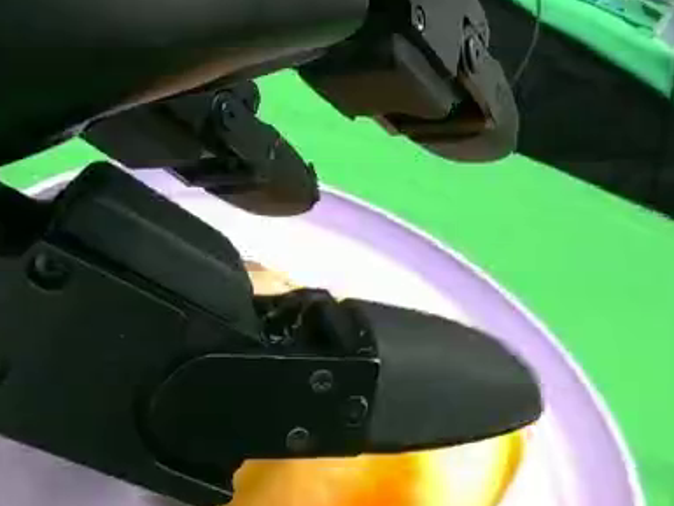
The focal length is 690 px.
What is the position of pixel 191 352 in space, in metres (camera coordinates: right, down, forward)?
(-0.019, 0.013, 0.094)

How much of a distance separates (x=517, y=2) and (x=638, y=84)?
0.583ft

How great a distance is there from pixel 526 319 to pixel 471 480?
0.107 meters

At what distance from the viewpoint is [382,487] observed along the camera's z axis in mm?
141

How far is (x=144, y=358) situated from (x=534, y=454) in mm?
161

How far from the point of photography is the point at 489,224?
37.0cm

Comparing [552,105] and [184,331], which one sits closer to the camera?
[184,331]

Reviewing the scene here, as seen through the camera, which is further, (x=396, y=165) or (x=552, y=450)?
(x=396, y=165)

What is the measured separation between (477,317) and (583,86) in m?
0.618

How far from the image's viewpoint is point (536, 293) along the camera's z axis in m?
0.325

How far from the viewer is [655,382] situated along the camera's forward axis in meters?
0.297

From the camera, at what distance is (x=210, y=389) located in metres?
0.096

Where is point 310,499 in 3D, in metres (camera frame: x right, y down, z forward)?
(-0.005, 0.049, 0.139)

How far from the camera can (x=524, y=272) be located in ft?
1.109

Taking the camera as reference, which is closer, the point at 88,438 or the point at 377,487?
the point at 88,438

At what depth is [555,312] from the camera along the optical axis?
1.034ft

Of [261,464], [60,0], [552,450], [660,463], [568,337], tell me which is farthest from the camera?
[568,337]

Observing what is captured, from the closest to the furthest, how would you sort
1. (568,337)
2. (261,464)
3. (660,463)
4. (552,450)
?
(261,464), (552,450), (660,463), (568,337)

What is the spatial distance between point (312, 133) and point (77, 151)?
139 mm

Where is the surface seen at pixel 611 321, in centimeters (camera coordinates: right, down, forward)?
(13.4, 3.3, 32.9)

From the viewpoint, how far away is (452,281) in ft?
0.874

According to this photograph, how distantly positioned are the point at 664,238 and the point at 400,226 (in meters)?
0.277

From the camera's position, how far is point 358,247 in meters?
0.273
